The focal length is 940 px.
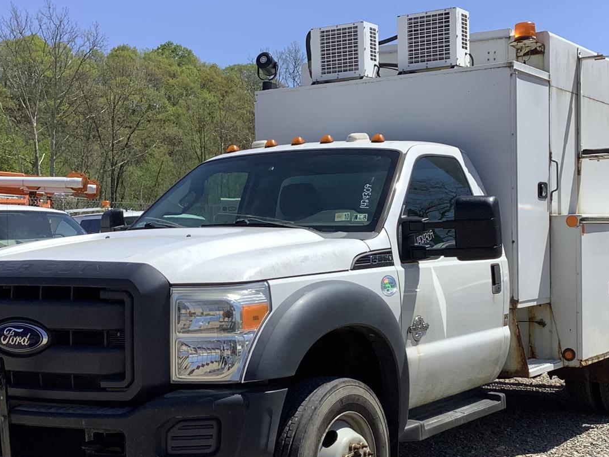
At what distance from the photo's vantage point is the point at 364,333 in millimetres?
4922

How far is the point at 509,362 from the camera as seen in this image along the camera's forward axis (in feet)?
21.4

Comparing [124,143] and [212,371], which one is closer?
[212,371]

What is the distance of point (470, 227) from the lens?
509 centimetres

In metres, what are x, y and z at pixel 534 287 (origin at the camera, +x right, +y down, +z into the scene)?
(1.62, 0.41, 6.55)

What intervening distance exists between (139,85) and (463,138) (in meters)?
36.0

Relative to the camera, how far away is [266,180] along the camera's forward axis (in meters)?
5.86

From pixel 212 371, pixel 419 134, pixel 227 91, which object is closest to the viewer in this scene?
pixel 212 371

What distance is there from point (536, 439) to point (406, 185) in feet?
9.29

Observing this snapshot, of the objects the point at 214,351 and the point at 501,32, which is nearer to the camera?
the point at 214,351

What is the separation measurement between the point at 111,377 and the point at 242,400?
59 cm

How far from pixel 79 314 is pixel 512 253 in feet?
10.4

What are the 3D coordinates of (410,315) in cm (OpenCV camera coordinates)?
(59, 49, 526)

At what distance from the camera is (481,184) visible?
20.8ft

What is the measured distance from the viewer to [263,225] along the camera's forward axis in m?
5.32

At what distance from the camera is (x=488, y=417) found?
811 centimetres

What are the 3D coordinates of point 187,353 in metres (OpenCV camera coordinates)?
(-0.51, 0.54, 4.11)

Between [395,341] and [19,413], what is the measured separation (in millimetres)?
1900

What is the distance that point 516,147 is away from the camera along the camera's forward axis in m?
6.33

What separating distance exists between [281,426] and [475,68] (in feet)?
10.4

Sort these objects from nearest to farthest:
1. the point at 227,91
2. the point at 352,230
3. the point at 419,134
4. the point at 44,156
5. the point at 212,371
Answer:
the point at 212,371
the point at 352,230
the point at 419,134
the point at 44,156
the point at 227,91

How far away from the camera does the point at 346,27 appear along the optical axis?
7.20 m
